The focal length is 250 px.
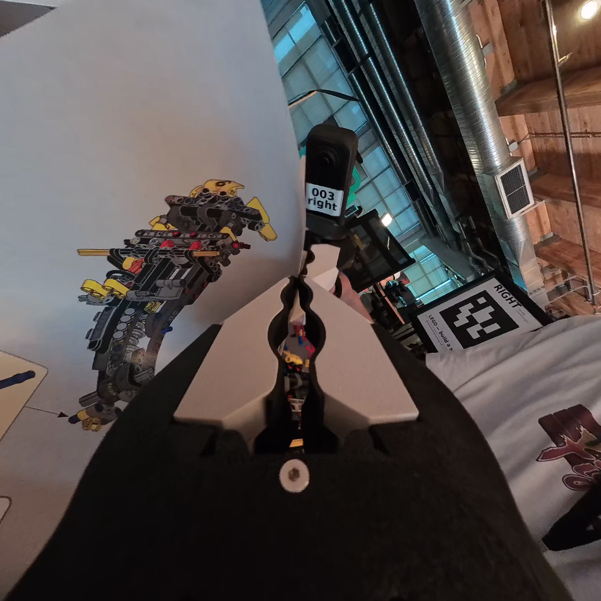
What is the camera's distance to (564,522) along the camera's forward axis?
0.870 feet

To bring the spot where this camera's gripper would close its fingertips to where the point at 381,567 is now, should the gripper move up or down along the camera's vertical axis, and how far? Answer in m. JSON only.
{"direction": "down", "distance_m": 0.056}

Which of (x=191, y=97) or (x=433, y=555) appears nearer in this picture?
(x=433, y=555)

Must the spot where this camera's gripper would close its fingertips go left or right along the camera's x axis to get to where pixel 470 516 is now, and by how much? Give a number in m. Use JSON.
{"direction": "right", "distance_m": 0.030}

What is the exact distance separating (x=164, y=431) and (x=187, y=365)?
0.02m

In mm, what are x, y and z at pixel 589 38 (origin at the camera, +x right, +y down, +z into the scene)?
(2647, -2395, 2306)

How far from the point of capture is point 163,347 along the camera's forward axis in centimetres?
17.7

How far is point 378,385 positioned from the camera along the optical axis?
0.07m

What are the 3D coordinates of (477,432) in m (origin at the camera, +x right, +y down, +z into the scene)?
(0.043, 0.032, 0.061)

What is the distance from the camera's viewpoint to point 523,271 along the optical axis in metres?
4.12

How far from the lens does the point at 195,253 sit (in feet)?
0.48

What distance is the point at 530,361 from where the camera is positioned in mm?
387

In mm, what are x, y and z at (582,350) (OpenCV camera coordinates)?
(401, 71, 359)

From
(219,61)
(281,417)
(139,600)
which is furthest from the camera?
(281,417)

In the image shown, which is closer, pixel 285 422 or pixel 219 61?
pixel 219 61

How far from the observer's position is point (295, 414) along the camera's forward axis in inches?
9.43

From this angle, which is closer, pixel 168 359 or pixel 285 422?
pixel 168 359

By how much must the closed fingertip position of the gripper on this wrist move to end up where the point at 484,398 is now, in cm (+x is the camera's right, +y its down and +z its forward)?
(28.3, 16.6, 23.5)

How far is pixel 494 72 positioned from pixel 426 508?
4911 mm

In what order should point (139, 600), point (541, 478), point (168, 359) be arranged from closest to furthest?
point (139, 600), point (168, 359), point (541, 478)

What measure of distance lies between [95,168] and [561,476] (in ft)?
1.65

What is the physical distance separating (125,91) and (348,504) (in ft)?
0.57

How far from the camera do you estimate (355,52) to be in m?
4.93

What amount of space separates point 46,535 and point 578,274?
563.1 centimetres

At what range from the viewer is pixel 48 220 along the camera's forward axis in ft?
0.44

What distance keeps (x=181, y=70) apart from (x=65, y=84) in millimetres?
53

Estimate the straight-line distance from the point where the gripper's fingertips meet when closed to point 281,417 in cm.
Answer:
13.6
